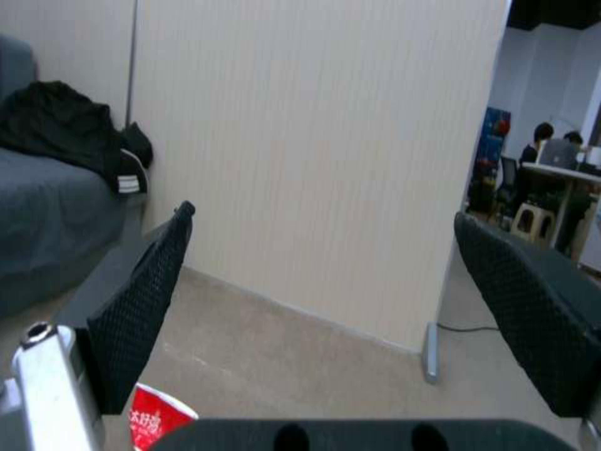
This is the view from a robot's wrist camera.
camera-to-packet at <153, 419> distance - 59cm
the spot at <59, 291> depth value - 92cm
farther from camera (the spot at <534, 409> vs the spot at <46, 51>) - the spot at <46, 51>
